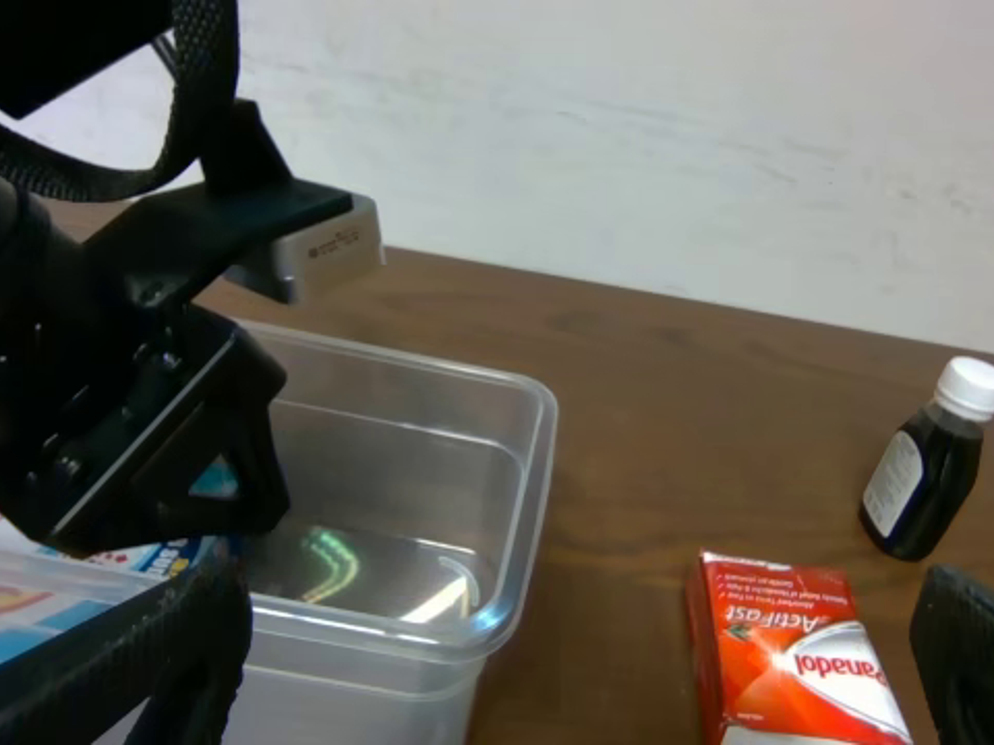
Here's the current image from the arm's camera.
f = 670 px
Suppose the image is cut in two down the middle and only the left piece is saved. Is the white cap at (x=974, y=383) in the saved piece? no
Suppose I mirror this picture across its horizontal axis. Would the red ActiFast box at (x=790, y=675) then appear on the left or right? right
